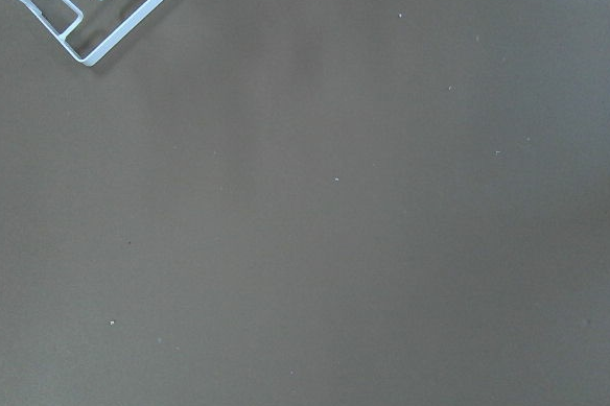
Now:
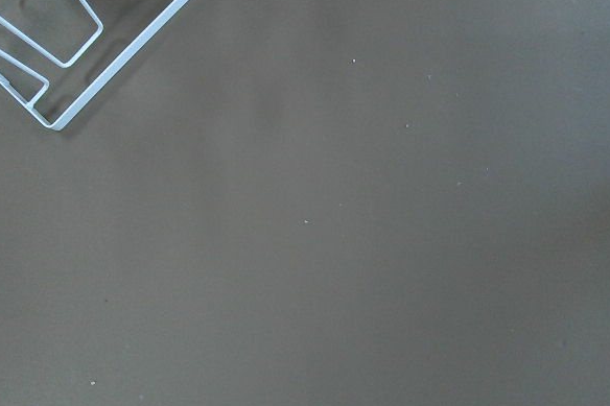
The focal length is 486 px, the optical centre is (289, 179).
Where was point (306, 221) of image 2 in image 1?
[337, 179]
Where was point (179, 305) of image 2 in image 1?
[202, 252]
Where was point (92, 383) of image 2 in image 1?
[111, 323]
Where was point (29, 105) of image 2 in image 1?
[61, 38]
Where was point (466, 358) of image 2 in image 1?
[487, 328]
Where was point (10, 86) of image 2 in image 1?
[43, 16]
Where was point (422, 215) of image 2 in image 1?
[456, 182]
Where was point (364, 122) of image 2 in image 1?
[405, 81]
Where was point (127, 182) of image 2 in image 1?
[158, 124]
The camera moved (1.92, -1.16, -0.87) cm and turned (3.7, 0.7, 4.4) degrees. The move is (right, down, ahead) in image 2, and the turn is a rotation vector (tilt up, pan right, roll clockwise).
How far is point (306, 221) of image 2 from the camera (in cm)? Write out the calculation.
Same point in image 1: (337, 179)
Lens distortion: small
Without the rotation = (337, 179) rotated by (-3.7, -0.7, -4.4) degrees = (332, 207)
Parallax in x = 332 - 306 = 26 px
Pixels from centre = 332 - 289 = 43 px
Depth = (focal length · move right - pixels from centre · move ahead) / parallax = (486 · 1.92 - 43 · (-0.87)) / 26 = (933.12 - (-37.41)) / 26 = 970.53 / 26 = 37.3 cm
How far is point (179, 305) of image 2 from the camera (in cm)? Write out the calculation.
Same point in image 1: (202, 252)
Lens distortion: small
Without the rotation = (202, 252) rotated by (-3.7, -0.7, -4.4) degrees = (202, 291)
Parallax in x = 202 - 179 = 23 px
Pixels from centre = 202 - 289 = -87 px
Depth = (focal length · move right - pixels from centre · move ahead) / parallax = (486 · 1.92 - (-87) · (-0.87)) / 23 = (933.12 - 75.69) / 23 = 857.43 / 23 = 37.3 cm
